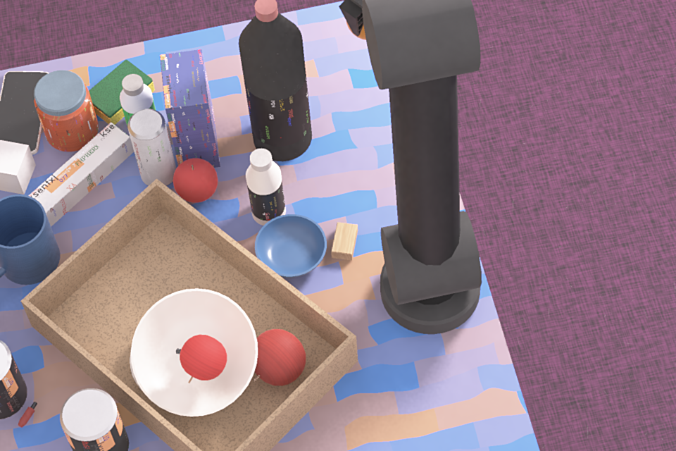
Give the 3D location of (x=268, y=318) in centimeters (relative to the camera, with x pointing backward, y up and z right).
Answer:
(-229.0, -13.0, -9.6)

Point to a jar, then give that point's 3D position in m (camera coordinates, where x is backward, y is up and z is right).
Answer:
(65, 110), at (-2.363, 0.164, -0.390)

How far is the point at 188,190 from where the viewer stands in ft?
7.72

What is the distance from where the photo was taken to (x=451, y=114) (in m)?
1.97

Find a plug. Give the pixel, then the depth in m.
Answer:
(27, 415), 2.222 m

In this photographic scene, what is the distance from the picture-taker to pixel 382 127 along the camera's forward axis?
8.040ft

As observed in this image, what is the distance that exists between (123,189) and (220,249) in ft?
0.64

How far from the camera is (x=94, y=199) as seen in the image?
2.41m

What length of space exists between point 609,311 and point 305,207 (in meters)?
0.93

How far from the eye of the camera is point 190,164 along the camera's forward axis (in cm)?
236.1

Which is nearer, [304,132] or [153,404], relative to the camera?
[153,404]

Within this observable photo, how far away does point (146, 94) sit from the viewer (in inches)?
94.15

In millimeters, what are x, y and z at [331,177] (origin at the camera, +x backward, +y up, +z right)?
(-2409, 70, -10)

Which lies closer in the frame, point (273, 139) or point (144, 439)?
point (144, 439)

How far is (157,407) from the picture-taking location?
2.23 metres

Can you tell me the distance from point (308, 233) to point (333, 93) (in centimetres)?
25.3

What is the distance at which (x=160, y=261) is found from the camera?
7.692 ft

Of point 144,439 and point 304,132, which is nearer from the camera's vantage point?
point 144,439
